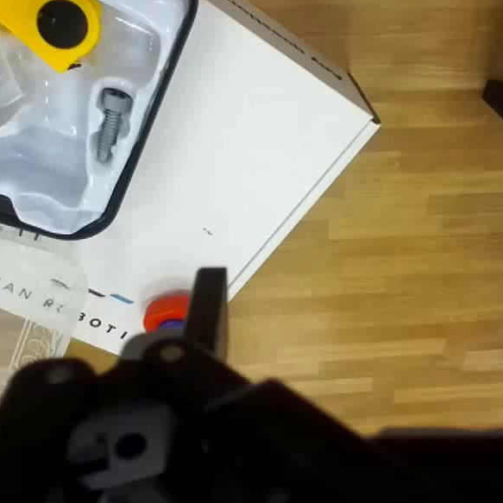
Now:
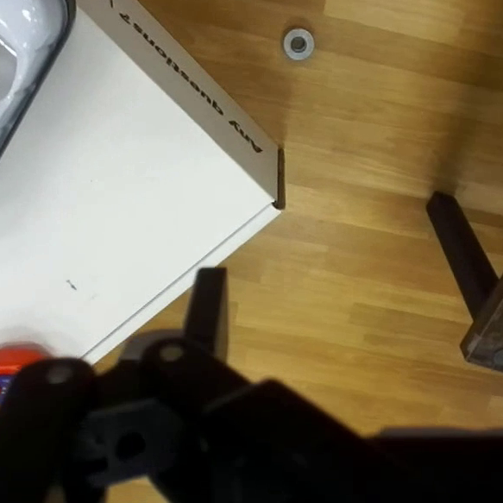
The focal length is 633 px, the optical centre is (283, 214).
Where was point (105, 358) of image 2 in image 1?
[234, 291]
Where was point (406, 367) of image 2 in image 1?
[482, 242]
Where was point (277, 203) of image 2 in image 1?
[374, 118]
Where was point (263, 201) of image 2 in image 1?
[364, 119]
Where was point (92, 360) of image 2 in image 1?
[232, 292]
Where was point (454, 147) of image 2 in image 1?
[499, 37]
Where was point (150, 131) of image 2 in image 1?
[259, 81]
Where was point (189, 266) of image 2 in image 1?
[305, 191]
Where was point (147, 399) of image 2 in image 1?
on the gripper
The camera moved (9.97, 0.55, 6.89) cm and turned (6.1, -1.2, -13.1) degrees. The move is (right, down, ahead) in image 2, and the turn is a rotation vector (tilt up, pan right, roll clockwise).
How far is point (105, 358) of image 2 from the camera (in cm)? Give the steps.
Same point in image 1: (234, 291)
Lens distortion: small
With the camera's turn undone = (234, 291) rotated by (-6.1, 1.2, 13.1) degrees = (222, 348)
Parallax in x = 222 − 105 = 117 px
Pixels from centre = 222 − 283 = -61 px
Depth = (focal length × move right − pixels from centre × move ahead) ÷ parallax = (633 × 9.97 − (-61) × 6.89) ÷ 117 = (6311.01 − (-420.29)) ÷ 117 = 6731.3 ÷ 117 = 57.5 cm
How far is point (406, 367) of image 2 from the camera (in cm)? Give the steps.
Same point in image 1: (482, 242)
Lens distortion: small
With the camera's turn undone = (482, 242) rotated by (-6.1, 1.2, 13.1) degrees = (480, 357)
Parallax in x = 480 − 406 = 74 px
Pixels from centre = 480 − 283 = 197 px
Depth = (focal length × move right − pixels from centre × move ahead) ÷ parallax = (633 × 9.97 − 197 × 6.89) ÷ 74 = (6311.01 − 1357.33) ÷ 74 = 4953.68 ÷ 74 = 66.9 cm
